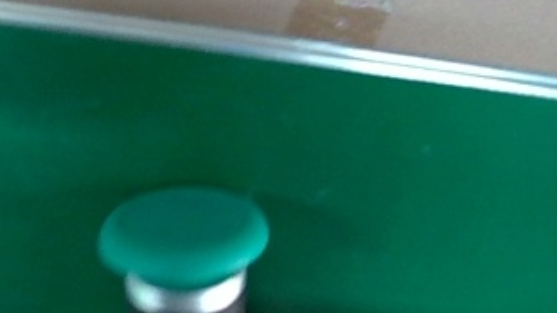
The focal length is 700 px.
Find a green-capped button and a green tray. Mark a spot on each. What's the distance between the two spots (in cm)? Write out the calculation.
Green-capped button: at (185, 238), depth ≈ 16.1 cm
Green tray: at (493, 234), depth ≈ 18.0 cm
Offset in the image plane ≈ 7.7 cm
Depth offset = 18.0 - 16.1 = 1.9 cm
Distance = sqrt(offset in the image plane^2 + depth offset^2) = sqrt(7.7^2 + 1.9^2) = 7.9 cm
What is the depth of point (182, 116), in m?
0.167
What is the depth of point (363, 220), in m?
0.178
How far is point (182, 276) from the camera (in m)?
0.155
